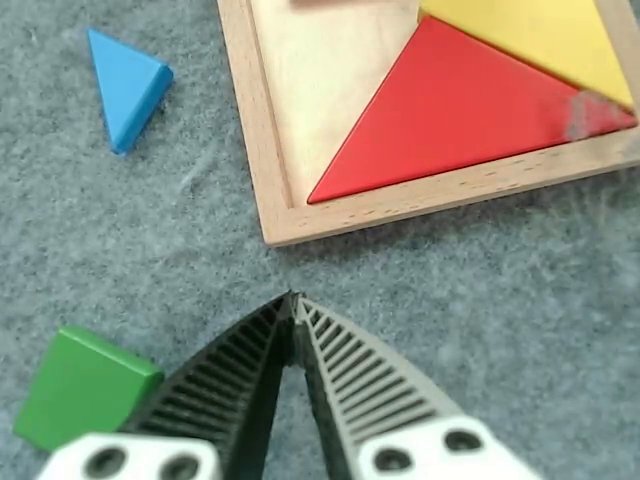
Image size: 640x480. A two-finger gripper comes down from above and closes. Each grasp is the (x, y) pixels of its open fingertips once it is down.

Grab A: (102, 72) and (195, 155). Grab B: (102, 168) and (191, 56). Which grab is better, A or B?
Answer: B

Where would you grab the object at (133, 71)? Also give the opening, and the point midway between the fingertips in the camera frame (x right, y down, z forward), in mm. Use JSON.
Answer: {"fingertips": [[78, 149], [197, 43]], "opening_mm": 55, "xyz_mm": [-62, -50, 156]}

